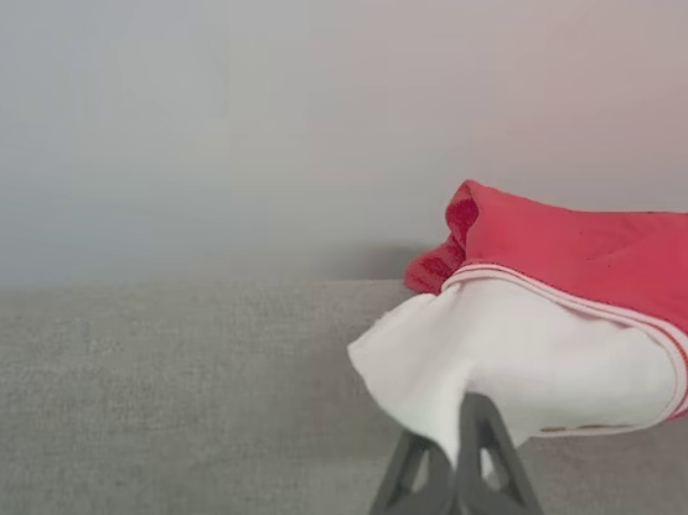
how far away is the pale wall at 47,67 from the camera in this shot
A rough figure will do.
Its depth is about 37 centimeters.

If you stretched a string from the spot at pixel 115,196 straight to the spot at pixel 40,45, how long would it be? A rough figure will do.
Looks like 10 centimeters.

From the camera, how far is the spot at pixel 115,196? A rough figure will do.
I'd say 44 centimeters.

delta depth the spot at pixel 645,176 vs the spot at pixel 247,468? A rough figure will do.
Around 23 centimeters deeper.

